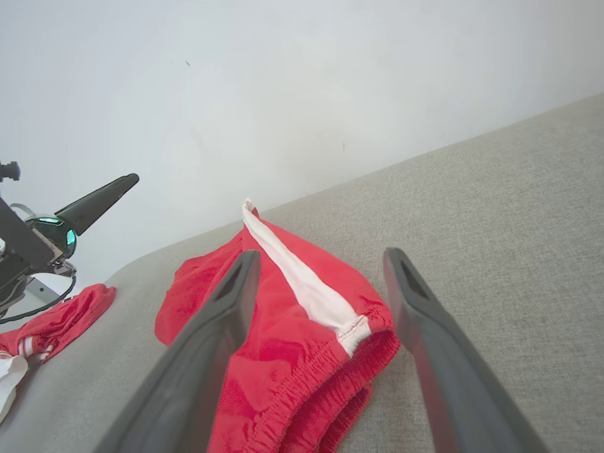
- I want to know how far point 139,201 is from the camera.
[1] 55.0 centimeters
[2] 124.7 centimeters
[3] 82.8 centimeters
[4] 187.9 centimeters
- 3
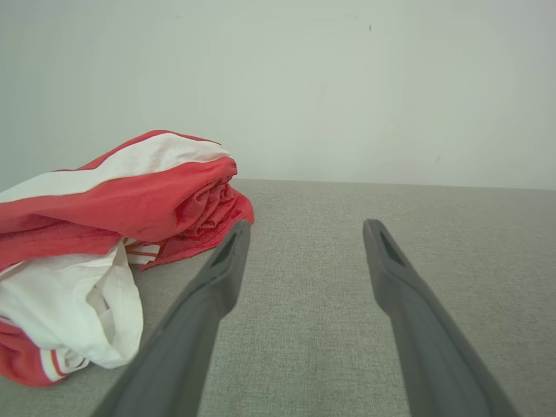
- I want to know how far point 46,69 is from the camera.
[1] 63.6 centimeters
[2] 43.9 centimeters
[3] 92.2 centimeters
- 1
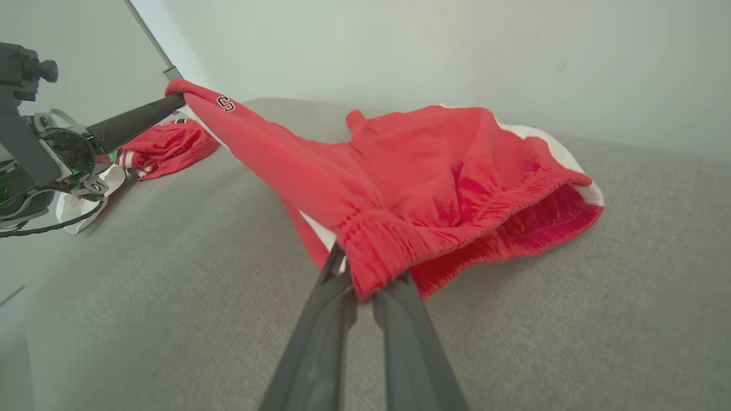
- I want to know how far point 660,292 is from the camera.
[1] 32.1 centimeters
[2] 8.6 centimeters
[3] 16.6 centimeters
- 3
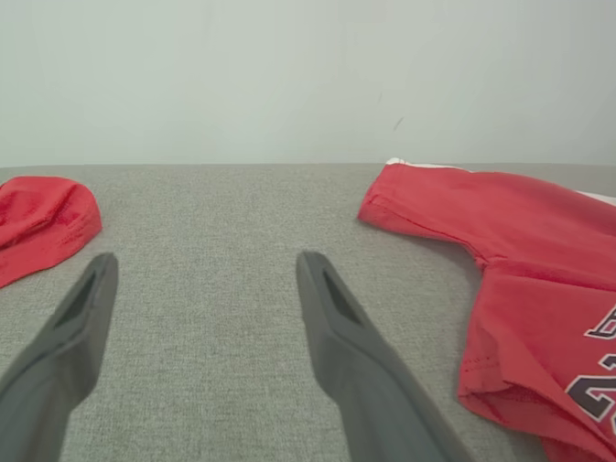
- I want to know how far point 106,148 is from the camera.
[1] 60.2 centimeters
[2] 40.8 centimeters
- 1
